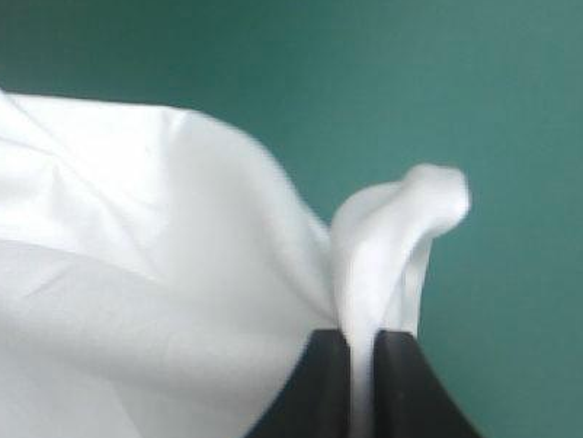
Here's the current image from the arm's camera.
### How far from the camera would you say pixel (38, 24) is?
0.33 metres

### At what distance from the camera does pixel (529, 424) appear?
0.28 metres

### Between pixel (38, 24) and pixel (516, 252), how far is it?
0.23 metres

### Pixel (463, 269) is how far from the camera?
0.29 metres

### How distant is pixel (553, 8) from pixel (544, 66)?
0.03 metres

### dist pixel (463, 269) to pixel (529, 424)?
0.06 metres

